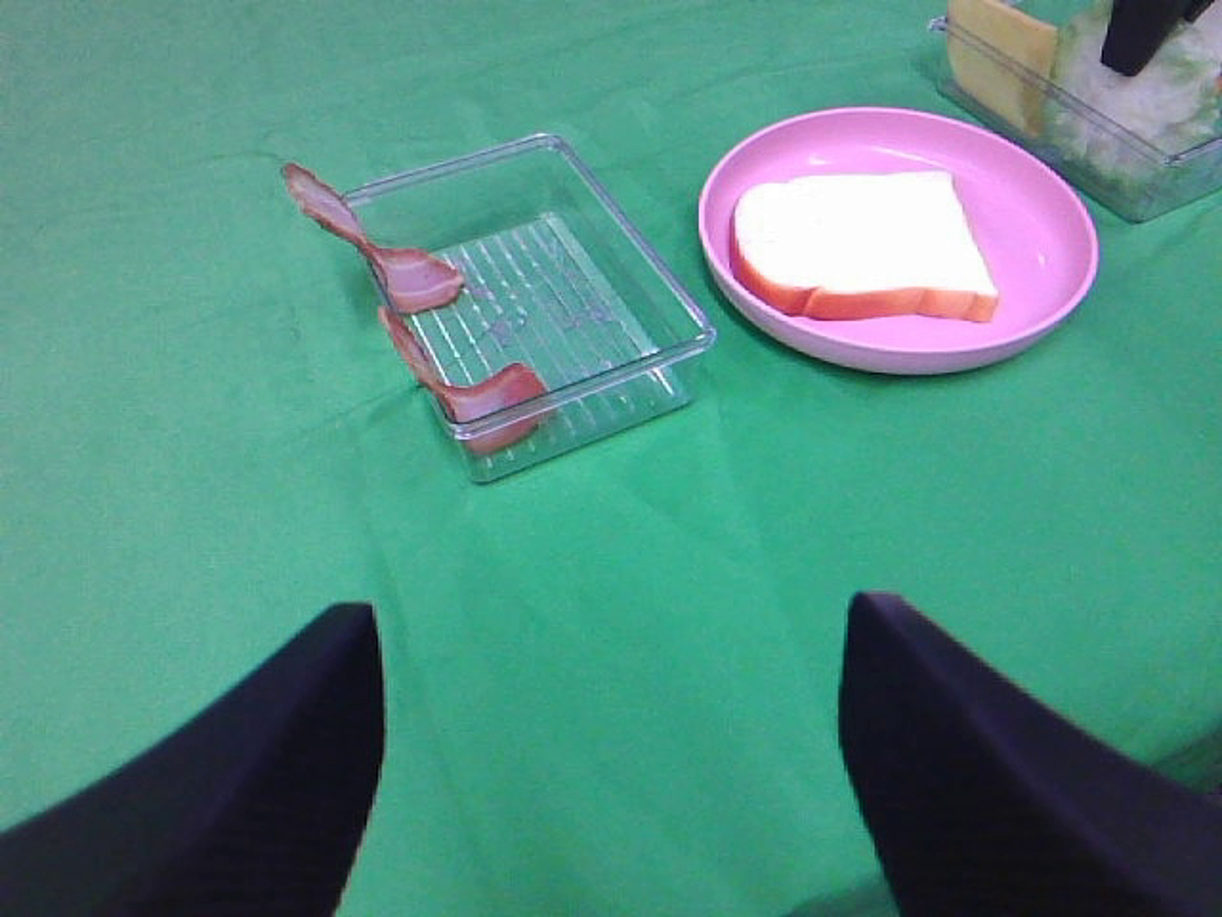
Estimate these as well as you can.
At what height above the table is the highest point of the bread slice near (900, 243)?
1.2 inches
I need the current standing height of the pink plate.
1.2 inches
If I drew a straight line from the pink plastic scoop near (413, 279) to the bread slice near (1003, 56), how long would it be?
15.3 inches
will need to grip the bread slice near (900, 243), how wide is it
5.0 inches
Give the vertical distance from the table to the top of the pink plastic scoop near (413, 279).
3.6 inches
